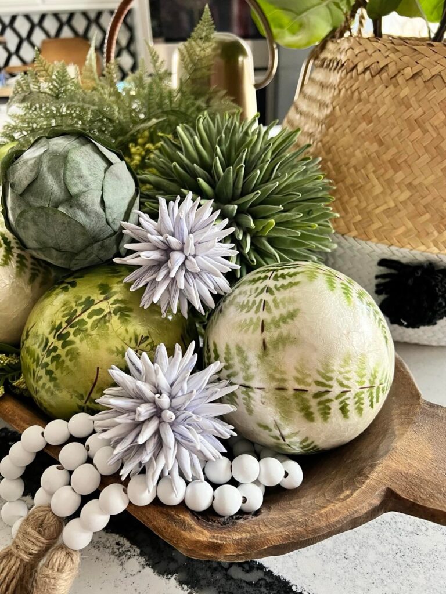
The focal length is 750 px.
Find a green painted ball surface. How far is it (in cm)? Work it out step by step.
Position in the image: (302, 356)
Opposite edges: (259, 269), (341, 444)
Size in the image = √((341 - 259)² + (444 - 269)²) = 193 px
True size ≈ 10.2 cm
Distance from the camera = focal length · true size / size in the image = 750 · 10.2 / 193 = 39.6 cm
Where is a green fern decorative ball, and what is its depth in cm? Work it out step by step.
Position in the image: (249, 187)
Opposite edges: (165, 139), (331, 235)
Size in the image = √((331 - 165)² + (235 - 139)²) = 192 px
True size ≈ 12.0 cm
Distance from the camera = focal length · true size / size in the image = 750 · 12.0 / 192 = 46.9 cm
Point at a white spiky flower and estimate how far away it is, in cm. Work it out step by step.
Position in the image: (165, 415)
Opposite edges: (124, 477), (194, 343)
Size in the image = √((194 - 124)² + (477 - 343)²) = 151 px
True size ≈ 7.6 cm
Distance from the camera = focal length · true size / size in the image = 750 · 7.6 / 151 = 37.7 cm
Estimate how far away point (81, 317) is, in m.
0.419
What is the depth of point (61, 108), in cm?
53.1
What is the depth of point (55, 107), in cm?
52.9
